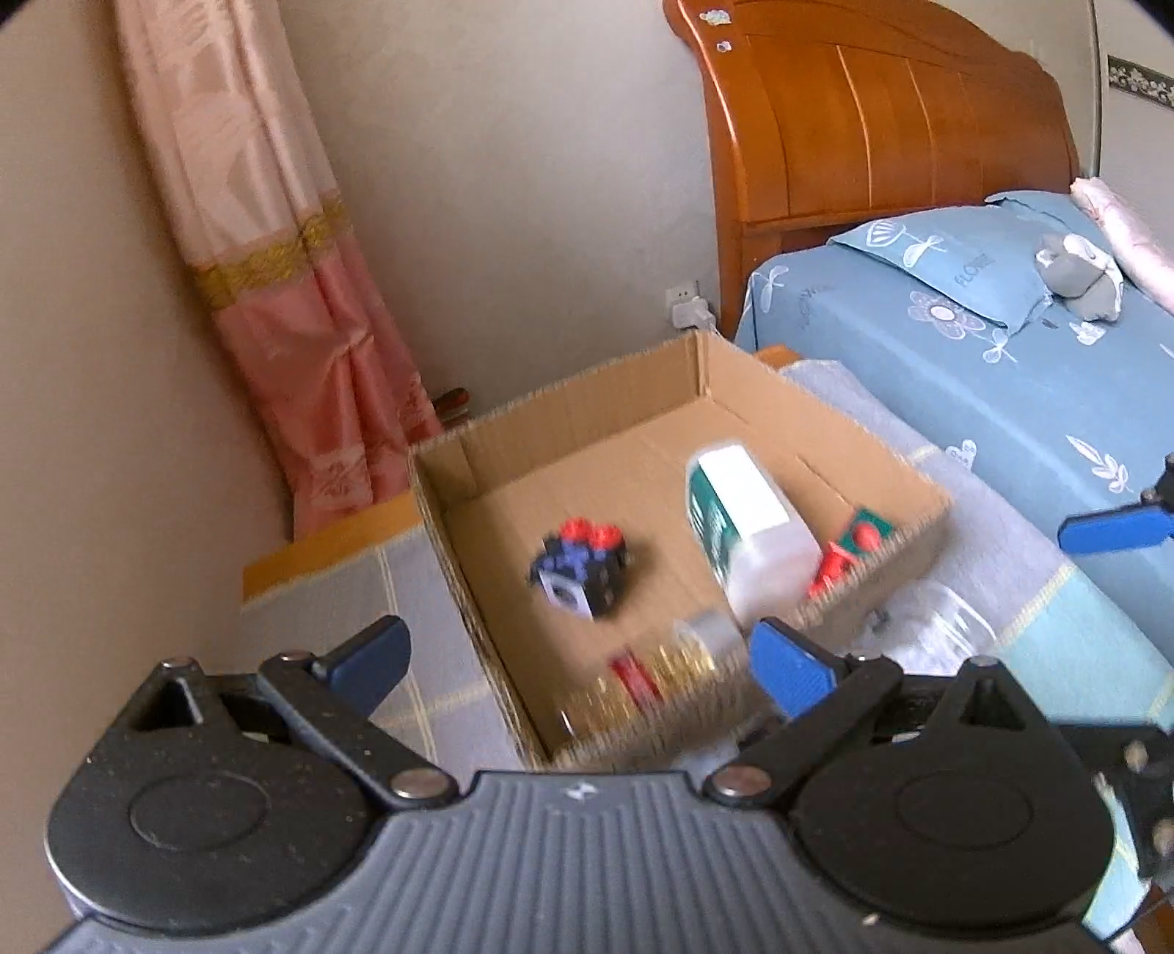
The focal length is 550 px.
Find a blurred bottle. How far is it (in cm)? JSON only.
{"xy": [660, 672], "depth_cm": 23.2}
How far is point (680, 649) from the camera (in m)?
0.240
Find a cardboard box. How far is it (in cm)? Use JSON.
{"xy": [588, 411], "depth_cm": 41.1}
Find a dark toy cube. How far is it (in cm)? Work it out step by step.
Position in the image: (583, 568)
Edge pixels: (562, 609), (602, 525)
Span in pixels = √((602 − 562)² + (609 − 525)²) = 93 px
Real span ≈ 5.2 cm
Distance from the camera = focal length × real span ÷ span in pixels = 550 × 5.2 ÷ 93 = 30.8 cm
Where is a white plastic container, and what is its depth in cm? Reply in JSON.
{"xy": [748, 525], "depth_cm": 25.5}
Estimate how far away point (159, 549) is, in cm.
35.7
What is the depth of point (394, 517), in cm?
41.6
